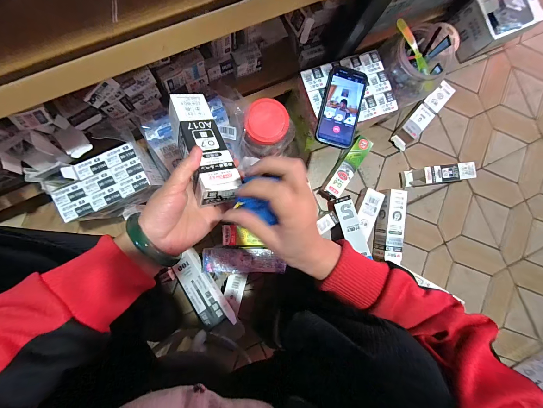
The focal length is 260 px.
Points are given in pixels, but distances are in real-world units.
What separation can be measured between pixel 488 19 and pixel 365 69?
42.8 cm

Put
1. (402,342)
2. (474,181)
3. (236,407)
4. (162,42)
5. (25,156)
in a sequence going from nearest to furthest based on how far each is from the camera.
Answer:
(236,407), (402,342), (162,42), (25,156), (474,181)

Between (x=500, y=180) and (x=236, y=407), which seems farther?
(x=500, y=180)

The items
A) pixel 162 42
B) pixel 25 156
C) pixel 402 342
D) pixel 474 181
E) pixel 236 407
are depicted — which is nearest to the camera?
pixel 236 407

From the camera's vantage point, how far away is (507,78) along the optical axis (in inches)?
31.91

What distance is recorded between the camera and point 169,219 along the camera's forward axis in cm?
27.2

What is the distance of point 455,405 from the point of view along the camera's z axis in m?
0.206

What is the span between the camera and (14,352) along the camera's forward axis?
7.88 inches

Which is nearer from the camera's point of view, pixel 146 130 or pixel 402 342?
pixel 402 342

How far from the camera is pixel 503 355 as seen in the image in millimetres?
762

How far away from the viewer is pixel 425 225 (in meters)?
0.757

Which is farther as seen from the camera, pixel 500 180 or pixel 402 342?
pixel 500 180

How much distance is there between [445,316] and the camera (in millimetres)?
280

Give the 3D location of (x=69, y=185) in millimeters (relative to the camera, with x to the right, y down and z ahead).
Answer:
(-359, -33, 442)

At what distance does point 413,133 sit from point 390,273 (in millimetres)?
556

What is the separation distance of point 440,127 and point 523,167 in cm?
29.7

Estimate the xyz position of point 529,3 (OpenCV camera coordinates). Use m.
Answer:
(0.670, -0.522, 0.690)

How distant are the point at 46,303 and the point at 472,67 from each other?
1.101 m

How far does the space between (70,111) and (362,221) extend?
66.0 cm

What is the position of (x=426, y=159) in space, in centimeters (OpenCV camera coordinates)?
(44.9, -13.2, 76.7)

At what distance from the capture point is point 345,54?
534mm

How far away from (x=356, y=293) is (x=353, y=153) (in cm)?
47.2

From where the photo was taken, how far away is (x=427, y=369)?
236mm
